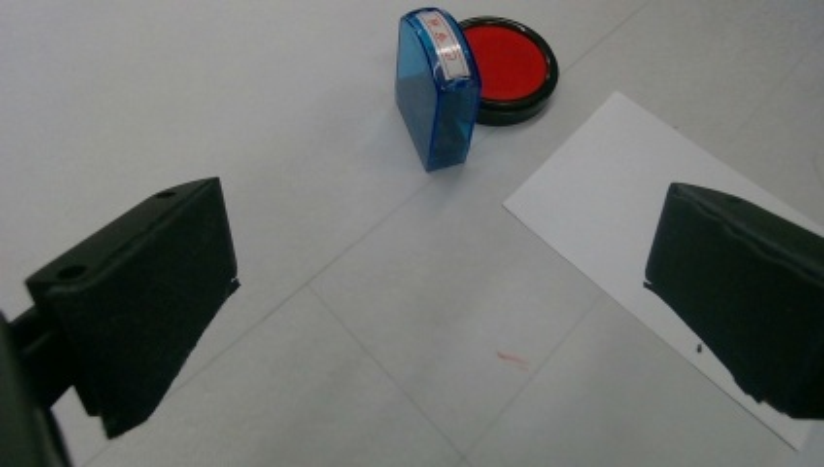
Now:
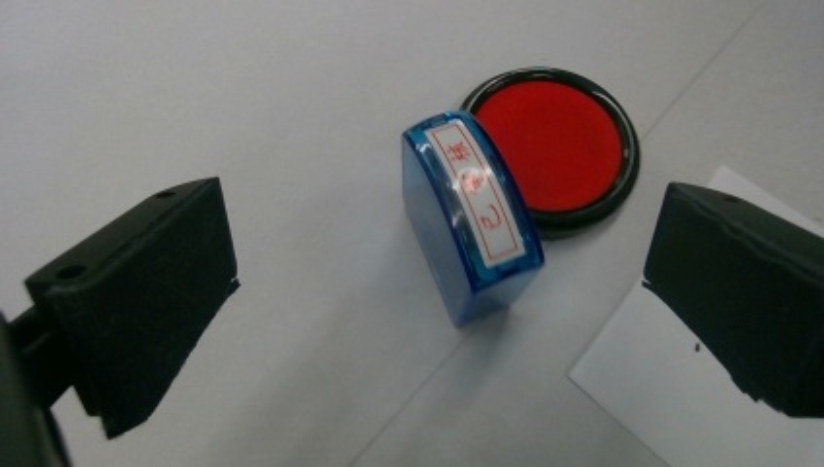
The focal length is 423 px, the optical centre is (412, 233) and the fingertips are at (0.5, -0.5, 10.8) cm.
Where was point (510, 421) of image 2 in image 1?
[460, 228]
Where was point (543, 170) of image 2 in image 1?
[491, 76]
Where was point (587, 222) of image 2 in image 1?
[518, 110]
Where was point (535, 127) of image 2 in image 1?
[488, 52]
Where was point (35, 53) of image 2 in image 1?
out of view
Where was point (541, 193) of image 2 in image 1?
[489, 88]
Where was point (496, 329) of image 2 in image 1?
[454, 176]
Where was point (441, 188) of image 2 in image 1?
[429, 52]
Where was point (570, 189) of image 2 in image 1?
[508, 88]
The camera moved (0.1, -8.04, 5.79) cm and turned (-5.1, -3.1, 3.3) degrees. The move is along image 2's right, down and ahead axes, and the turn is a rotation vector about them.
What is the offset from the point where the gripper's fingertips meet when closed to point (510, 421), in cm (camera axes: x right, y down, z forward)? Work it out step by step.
Match in image 1: (460, 228)
Lens distortion: small
Without the rotation = (460, 228) rotated by (5.1, 3.1, -3.3) degrees = (482, 187)
Disparity in y = 187 - 421 = -234 px
Pixels from centre = 187 - 233 = -46 px
Depth = (focal length * move down - pixels from centre * move ahead) / disparity = (423 * (-8.04) - (-46) * 5.79) / (-234) = (-3400.92 - (-266.34)) / (-234) = -3134.58 / (-234) = 13.4 cm
Right of the camera = (x - centre x) * depth / focal length = (510 - 412) * 13.4 / 423 = 3.1 cm
Down from the camera = (y - centre y) * depth / focal length = (421 - 233) * 13.4 / 423 = 6.0 cm
Offset = (right, down, depth) - fingertips = (3.1, 6.0, 13.4) - (0.5, -0.5, 10.8) = (2.6, 6.5, 2.6) cm
Between the fingers? no
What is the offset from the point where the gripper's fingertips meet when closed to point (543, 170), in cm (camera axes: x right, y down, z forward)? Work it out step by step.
Match in image 1: (491, 76)
Lens distortion: small
Without the rotation = (491, 76) rotated by (5.1, 3.1, -3.3) degrees = (508, 24)
Disparity in y = 24 - 170 = -146 px
Pixels from centre = 24 - 233 = -209 px
Depth = (focal length * move down - pixels from centre * move ahead) / disparity = (423 * (-8.04) - (-209) * 5.79) / (-146) = (-3400.92 - (-1210.11)) / (-146) = -2190.81 / (-146) = 15.0 cm
Right of the camera = (x - centre x) * depth / focal length = (543 - 412) * 15.0 / 423 = 4.6 cm
Down from the camera = (y - centre y) * depth / focal length = (170 - 233) * 15.0 / 423 = -2.2 cm
Offset = (right, down, depth) - fingertips = (4.6, -2.2, 15.0) - (0.5, -0.5, 10.8) = (4.1, -1.7, 4.2) cm
Between the fingers? no
